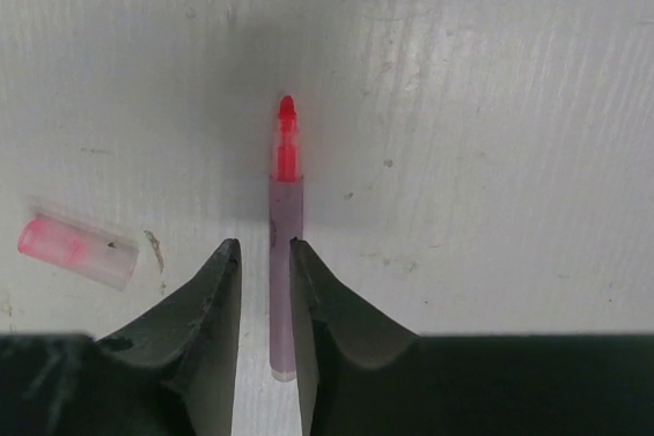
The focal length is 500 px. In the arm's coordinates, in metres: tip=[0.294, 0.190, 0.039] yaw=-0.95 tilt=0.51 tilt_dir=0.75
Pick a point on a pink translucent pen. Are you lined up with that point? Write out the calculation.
Pink translucent pen: pixel (288, 178)
Spot straight below the gripper: (271, 222)
Gap right in the picture ≈ 0.006 m
Gap up in the picture ≈ 0.017 m
Picture right, in the arm's axes = (cos(yaw), sin(yaw)) = (cos(-0.95), sin(-0.95)) = (0.582, -0.813)
Picture up, in the arm's axes = (-sin(yaw), cos(yaw)) = (0.813, 0.582)
Move = gap right · picture right + gap up · picture up = 0.006 · (0.582, -0.813) + 0.017 · (0.813, 0.582) = (0.017, 0.005) m
Goal = tip + move = (0.294, 0.190) + (0.017, 0.005) = (0.311, 0.195) m
Distance to move = √(0.017² + 0.005²) = 0.018 m
Lined up (within 0.02 m)? 0.018 < 0.02, so yes
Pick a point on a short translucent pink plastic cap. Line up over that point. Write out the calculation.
Short translucent pink plastic cap: pixel (83, 250)
Spot straight below the gripper: (271, 222)
Gap right in the picture ≈ -0.064 m
Gap up in the picture ≈ -0.010 m
Picture right, in the arm's axes = (cos(yaw), sin(yaw)) = (cos(-0.95), sin(-0.95)) = (0.582, -0.813)
Picture up, in the arm's axes = (-sin(yaw), cos(yaw)) = (0.813, 0.582)
Move = gap right · picture right + gap up · picture up = -0.064 · (0.582, -0.813) + (-0.010) · (0.813, 0.582) = (-0.045, 0.046) m
Goal = tip + move = (0.294, 0.190) + (-0.045, 0.046) = (0.249, 0.236) m
Distance to move = √((-0.045)² + 0.046²) = 0.064 m
Lined up to begin with (within 0.02 m)? 0.064 ≥ 0.02, so no
